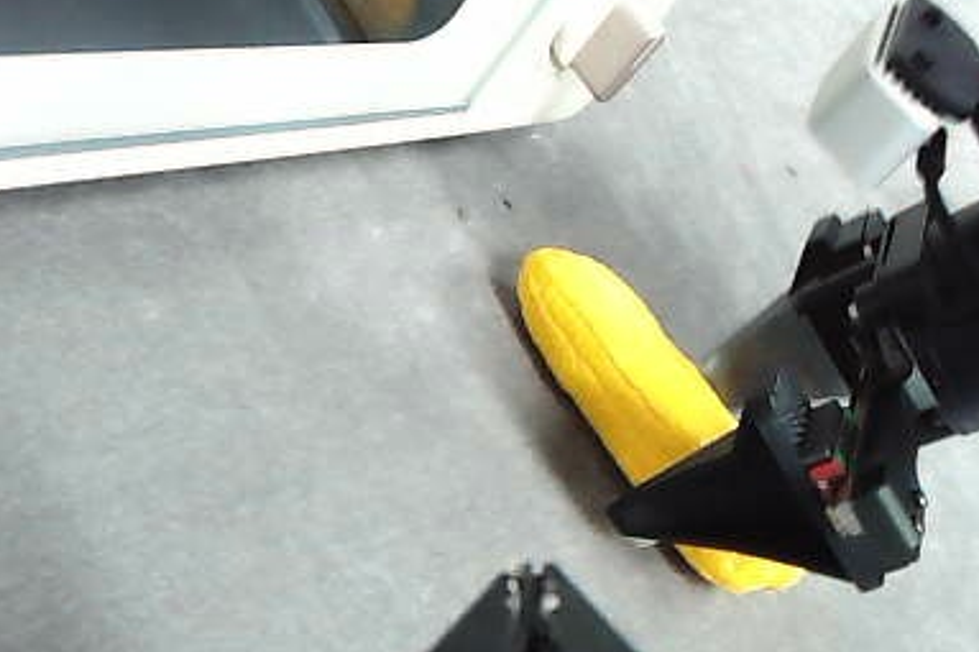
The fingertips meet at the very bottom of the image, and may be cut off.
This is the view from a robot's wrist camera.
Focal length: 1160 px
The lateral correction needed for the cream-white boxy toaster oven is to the left.
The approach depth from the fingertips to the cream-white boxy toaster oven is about 237 mm.
